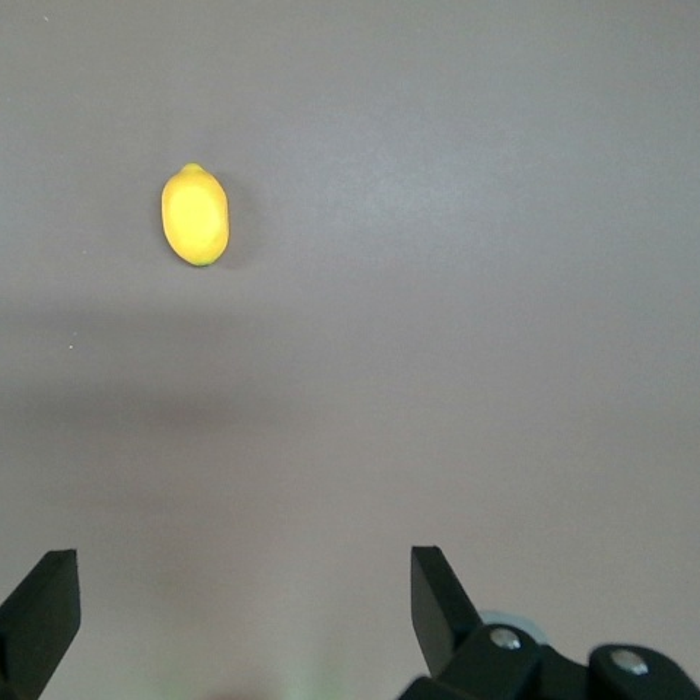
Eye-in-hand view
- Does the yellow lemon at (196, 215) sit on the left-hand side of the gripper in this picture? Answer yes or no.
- Yes
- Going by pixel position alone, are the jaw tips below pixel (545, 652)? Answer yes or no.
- No
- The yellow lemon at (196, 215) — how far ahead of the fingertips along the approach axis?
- 0.349 meters
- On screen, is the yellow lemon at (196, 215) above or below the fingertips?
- Above
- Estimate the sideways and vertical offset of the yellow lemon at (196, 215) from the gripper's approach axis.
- 0.061 meters to the left; 0.140 meters up
